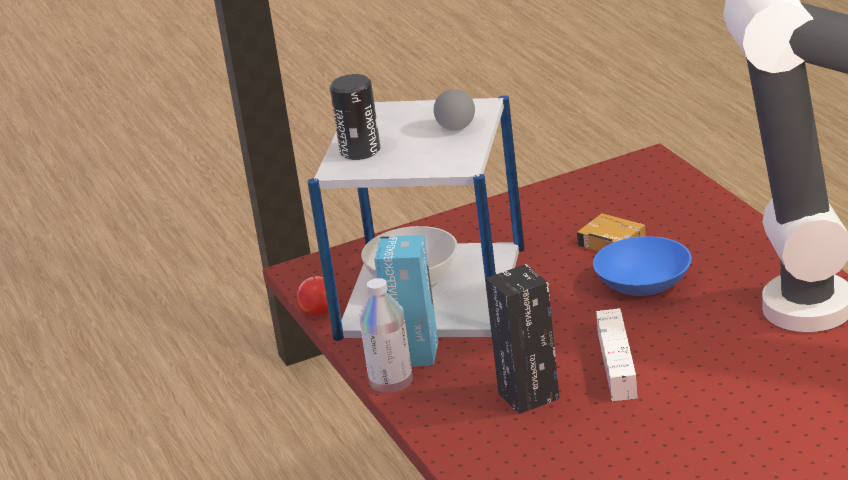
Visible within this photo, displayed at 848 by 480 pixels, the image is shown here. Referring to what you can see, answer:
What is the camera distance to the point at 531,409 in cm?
281.3

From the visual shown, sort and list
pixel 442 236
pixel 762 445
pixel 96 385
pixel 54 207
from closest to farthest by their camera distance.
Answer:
pixel 762 445
pixel 442 236
pixel 96 385
pixel 54 207

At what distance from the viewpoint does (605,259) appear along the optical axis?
312.0cm

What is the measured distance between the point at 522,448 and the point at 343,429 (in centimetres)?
166.7

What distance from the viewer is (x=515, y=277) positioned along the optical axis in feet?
9.034

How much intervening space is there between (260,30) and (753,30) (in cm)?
178.1

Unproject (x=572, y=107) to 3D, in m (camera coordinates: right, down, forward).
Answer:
(0.453, -0.404, 5.739)

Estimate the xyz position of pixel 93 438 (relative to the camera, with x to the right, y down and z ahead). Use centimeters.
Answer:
(-78.1, 46.9, 444.7)

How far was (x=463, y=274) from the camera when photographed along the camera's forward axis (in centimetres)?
316.5

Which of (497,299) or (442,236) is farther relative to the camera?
(442,236)

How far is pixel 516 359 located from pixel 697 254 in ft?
1.752

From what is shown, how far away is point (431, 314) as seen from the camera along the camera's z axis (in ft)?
9.691

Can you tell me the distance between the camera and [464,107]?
2.981 m

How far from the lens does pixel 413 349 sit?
2.941 metres

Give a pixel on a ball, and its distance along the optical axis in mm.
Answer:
(454, 109), 2977 mm

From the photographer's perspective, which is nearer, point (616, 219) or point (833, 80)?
point (616, 219)

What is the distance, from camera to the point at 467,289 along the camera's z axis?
3120 mm

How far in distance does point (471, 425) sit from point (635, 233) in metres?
0.570
